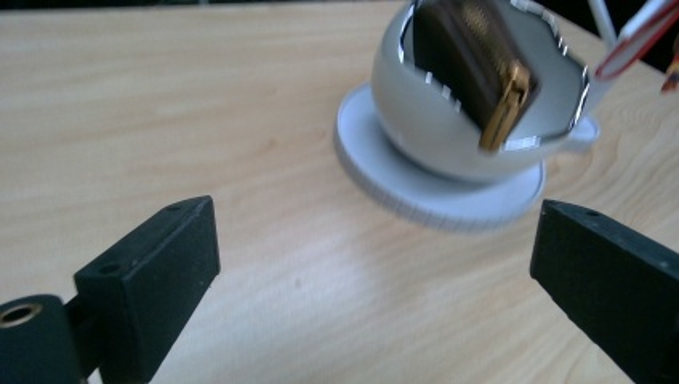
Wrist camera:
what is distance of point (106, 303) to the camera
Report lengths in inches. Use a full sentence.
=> From where the picture was taken, point (106, 303) is about 2.3 inches away.
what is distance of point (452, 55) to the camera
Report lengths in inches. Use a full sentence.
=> From where the picture was taken, point (452, 55) is about 6.8 inches away.
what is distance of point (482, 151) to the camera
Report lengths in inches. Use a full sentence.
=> From where the picture was taken, point (482, 151) is about 7.6 inches away.
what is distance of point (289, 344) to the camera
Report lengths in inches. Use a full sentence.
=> From where the picture was taken, point (289, 344) is about 6.8 inches away.
